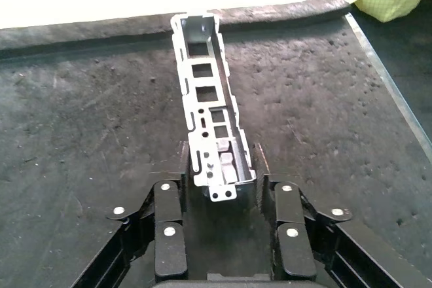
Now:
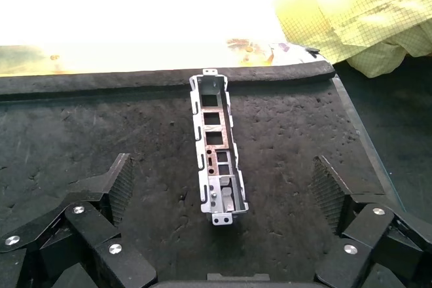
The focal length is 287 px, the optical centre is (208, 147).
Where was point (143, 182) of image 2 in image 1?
[120, 154]
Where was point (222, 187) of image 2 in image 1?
[221, 153]
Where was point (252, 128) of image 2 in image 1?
[254, 80]
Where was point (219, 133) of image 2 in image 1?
[213, 88]
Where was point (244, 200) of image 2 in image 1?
[250, 167]
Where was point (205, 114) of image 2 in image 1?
[194, 67]
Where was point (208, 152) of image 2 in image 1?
[200, 111]
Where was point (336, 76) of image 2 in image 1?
[349, 15]
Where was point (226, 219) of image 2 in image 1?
[228, 193]
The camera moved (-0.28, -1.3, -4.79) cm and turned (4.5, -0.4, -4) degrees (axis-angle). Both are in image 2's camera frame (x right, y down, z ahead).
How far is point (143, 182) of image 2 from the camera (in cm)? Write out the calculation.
In image 1: (120, 154)
Lens distortion: small
Without the rotation = (120, 154) rotated by (-4.5, 0.4, 4) degrees = (121, 170)
Shift in x = 121 − 143 = -22 px
Pixels from centre = 121 − 208 = -87 px
Depth = (focal length × move right − pixels from centre × move ahead) / shift = (287 × (-0.28) − (-87) × (-4.79)) / (-22) = (-80.36 − 416.73) / (-22) = -497.09 / (-22) = 22.6 cm
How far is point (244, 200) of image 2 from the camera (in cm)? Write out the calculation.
In image 1: (250, 167)
Lens distortion: small
Without the rotation = (250, 167) rotated by (-4.5, 0.4, 4) degrees = (250, 193)
Shift in y = 193 − 200 = -7 px, too small to triangulate
Estimated depth ≈ 20.1 cm
